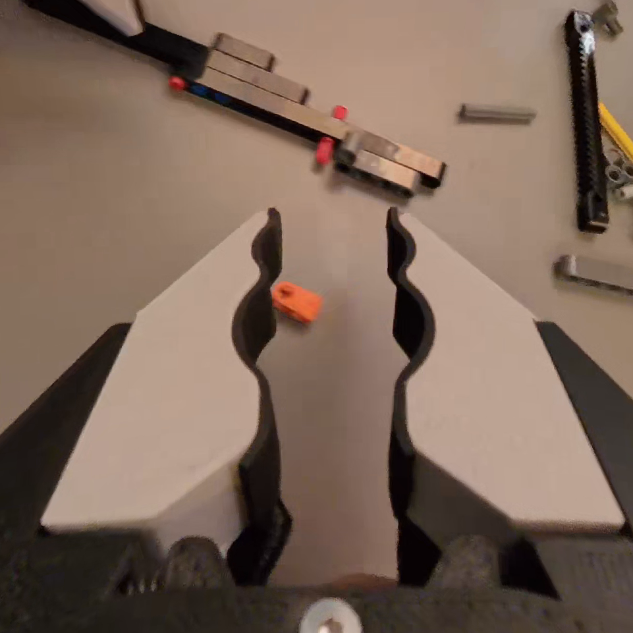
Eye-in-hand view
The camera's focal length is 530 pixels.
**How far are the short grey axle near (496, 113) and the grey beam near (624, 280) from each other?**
3 inches.

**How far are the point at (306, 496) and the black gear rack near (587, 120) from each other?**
7 inches.

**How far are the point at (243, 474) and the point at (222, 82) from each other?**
6 inches.

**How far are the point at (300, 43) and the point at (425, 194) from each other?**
3 inches.

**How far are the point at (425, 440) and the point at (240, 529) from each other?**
1 inch.

